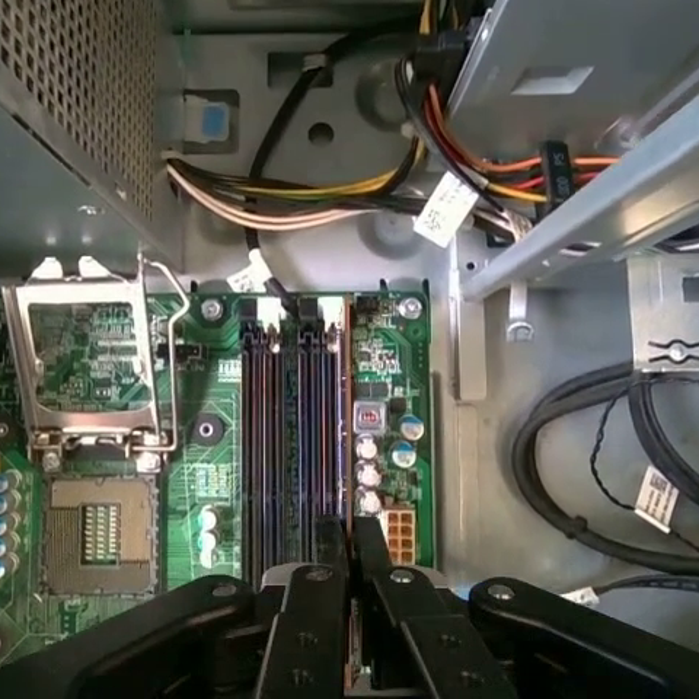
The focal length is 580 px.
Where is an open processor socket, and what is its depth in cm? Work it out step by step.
Pixel: (104, 533)
Edge pixels: (99, 479), (99, 593)
Span in pixels = 593 − 479 = 114 px
True span ≈ 4.0 cm
Distance from the camera = focal length × true span ÷ span in pixels = 580 × 4.0 ÷ 114 = 20.4 cm
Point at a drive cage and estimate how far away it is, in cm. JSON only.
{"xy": [613, 88], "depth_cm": 16.0}
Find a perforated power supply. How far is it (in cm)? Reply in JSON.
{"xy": [2, 131], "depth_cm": 10.4}
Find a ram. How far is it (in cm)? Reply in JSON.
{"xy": [348, 409], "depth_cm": 20.1}
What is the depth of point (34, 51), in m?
0.106
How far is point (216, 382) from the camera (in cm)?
21.0
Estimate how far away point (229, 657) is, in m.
0.102
